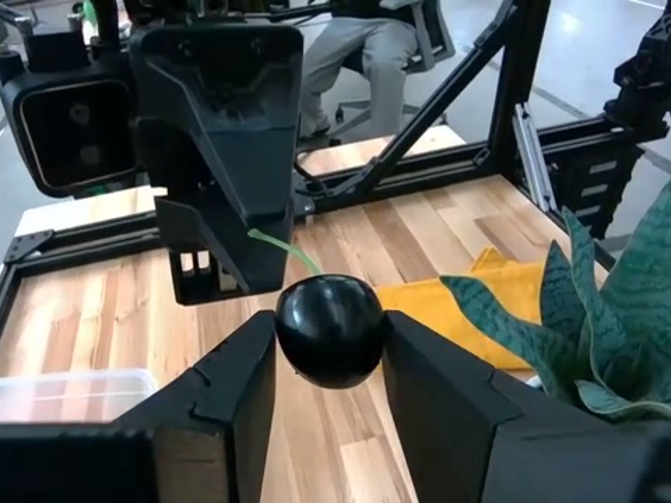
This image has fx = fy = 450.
What depth would a depth sensor at the camera report for the spot at <235, 32>, in mm? Leave out the unit.
Answer:
154
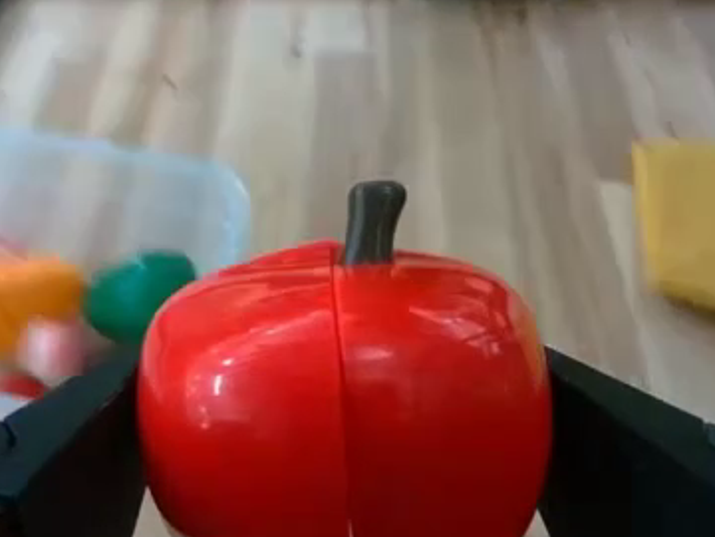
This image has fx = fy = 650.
What depth would a depth sensor at the camera report for the spot at <138, 96>, in mm? Leave out the unit.
Answer:
406
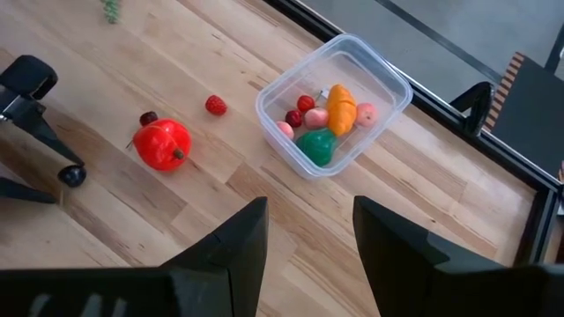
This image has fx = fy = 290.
What depth would a depth sensor at the camera report for the spot at <104, 259>, in mm? Leave out the unit.
Answer:
307
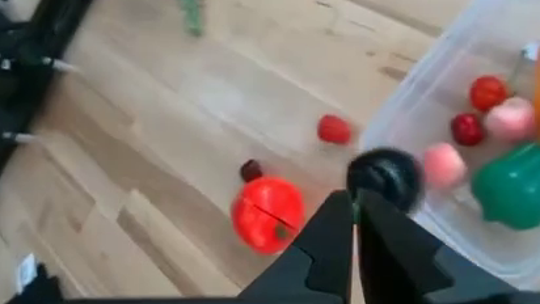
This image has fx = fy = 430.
What depth would a depth sensor at the camera report for the spot at <473, 168>, in mm? Leave out the unit.
Answer:
295
